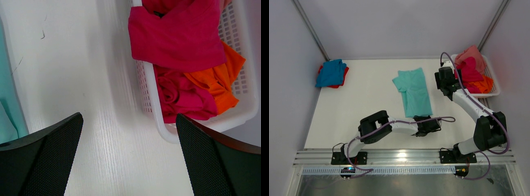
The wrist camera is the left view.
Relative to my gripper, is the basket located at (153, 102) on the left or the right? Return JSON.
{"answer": "right"}
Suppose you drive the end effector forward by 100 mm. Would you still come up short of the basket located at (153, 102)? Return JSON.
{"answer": false}
